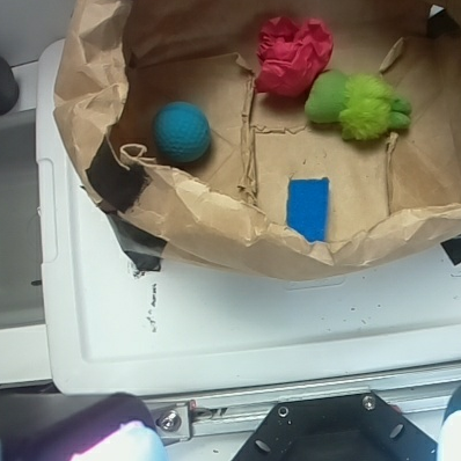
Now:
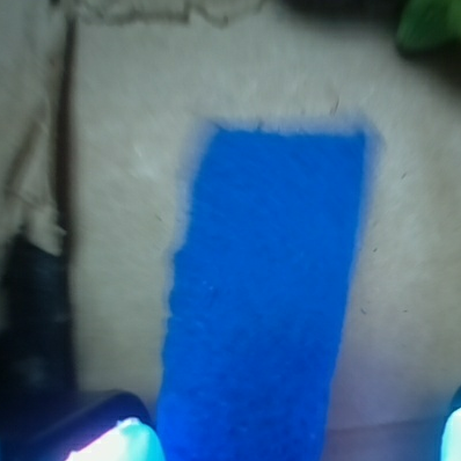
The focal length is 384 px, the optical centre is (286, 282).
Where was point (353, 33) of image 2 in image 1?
[330, 135]
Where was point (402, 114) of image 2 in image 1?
[344, 157]
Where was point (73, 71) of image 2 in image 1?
[254, 146]
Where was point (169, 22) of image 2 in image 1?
[279, 133]
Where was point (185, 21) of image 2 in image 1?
[284, 133]
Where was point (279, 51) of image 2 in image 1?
[310, 141]
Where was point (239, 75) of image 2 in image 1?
[299, 148]
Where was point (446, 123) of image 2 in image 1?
[356, 159]
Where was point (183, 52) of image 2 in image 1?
[284, 141]
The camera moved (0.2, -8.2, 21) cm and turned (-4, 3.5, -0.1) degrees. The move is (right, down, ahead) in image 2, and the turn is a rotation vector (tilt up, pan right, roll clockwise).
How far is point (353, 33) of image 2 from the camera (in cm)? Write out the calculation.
In image 1: (330, 135)
Lens distortion: too large to triangulate
Estimated depth ≈ 8.0 cm
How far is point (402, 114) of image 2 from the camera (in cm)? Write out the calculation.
In image 1: (344, 157)
Lens distortion: small
Corrected for the turn = (344, 157) rotated by (4, -3.5, 0.1) degrees = (322, 128)
Shift in x = 322 - 402 = -80 px
Pixels from centre = 322 - 286 = 36 px
Depth = (focal length · move right - pixels from centre · move ahead) / shift = (384 · 0.2 - 36 · 21) / (-80) = (76.8 - 756) / (-80) = -679.2 / (-80) = 8.5 cm
